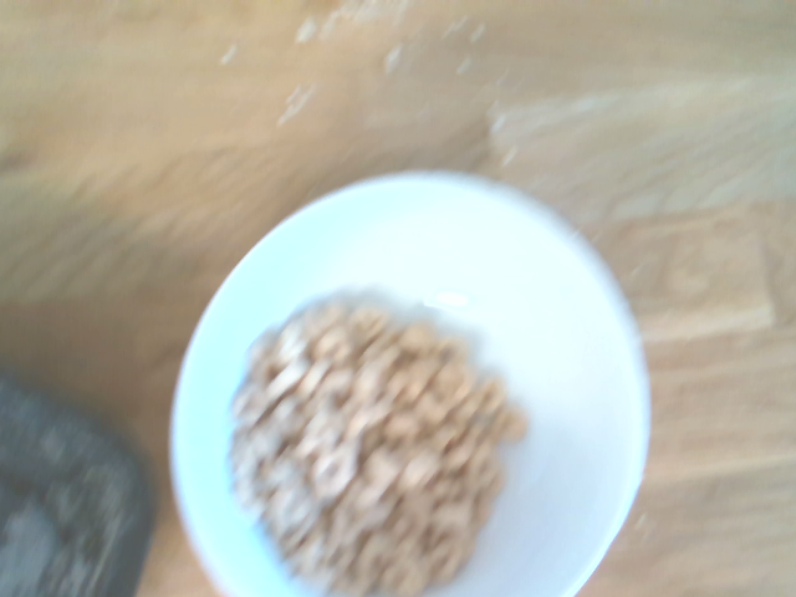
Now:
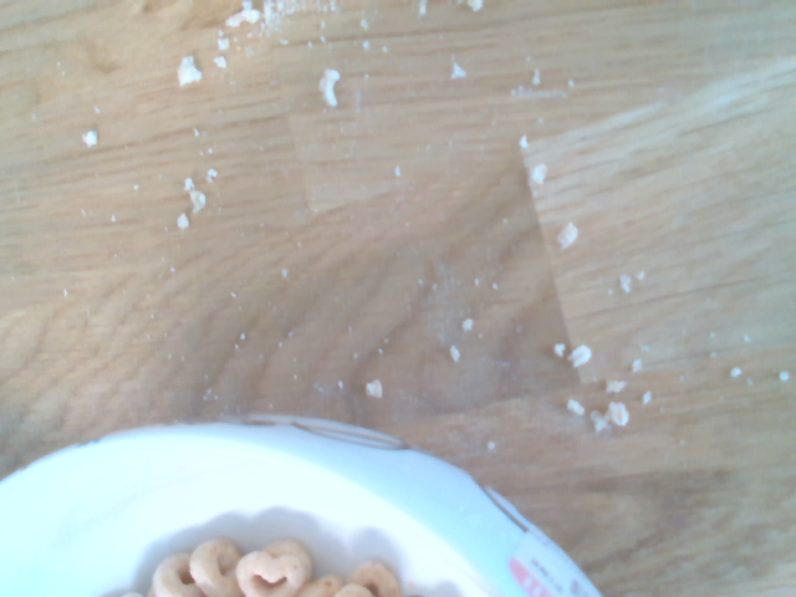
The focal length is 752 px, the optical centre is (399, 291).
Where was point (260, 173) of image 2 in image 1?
[337, 100]
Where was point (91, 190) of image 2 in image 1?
[219, 89]
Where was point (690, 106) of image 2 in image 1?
[570, 110]
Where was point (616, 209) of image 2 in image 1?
[530, 152]
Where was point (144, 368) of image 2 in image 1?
[239, 201]
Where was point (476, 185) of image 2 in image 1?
[462, 128]
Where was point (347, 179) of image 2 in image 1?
[390, 113]
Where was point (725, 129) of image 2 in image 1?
[584, 123]
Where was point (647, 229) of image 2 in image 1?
[543, 163]
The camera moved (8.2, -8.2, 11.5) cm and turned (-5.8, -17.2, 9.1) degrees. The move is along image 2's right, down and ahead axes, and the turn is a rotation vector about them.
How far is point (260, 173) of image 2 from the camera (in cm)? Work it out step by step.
Match in image 1: (337, 100)
Lens distortion: small
With the camera's turn undone = (337, 100) rotated by (5.8, 17.2, -9.1) degrees = (529, 7)
Shift in x = 529 - 260 = 269 px
Pixels from centre = 529 - 399 = 130 px
Depth = (focal length * move right - pixels from centre * move ahead) / shift = (752 * 8.2 - 130 * 11.5) / 269 = (6166.4 - 1495) / 269 = 4671.4 / 269 = 17.4 cm
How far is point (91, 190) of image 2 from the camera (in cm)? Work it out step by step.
Match in image 1: (219, 89)
Lens distortion: small
With the camera's turn undone = (219, 89) rotated by (5.8, 17.2, -9.1) degrees = (410, 26)
Shift in x = 410 - 91 = 319 px
Pixels from centre = 410 - 399 = 11 px
Depth = (focal length * move right - pixels from centre * move ahead) / shift = (752 * 8.2 - 11 * 11.5) / 319 = (6166.4 - 126.5) / 319 = 6039.9 / 319 = 18.9 cm
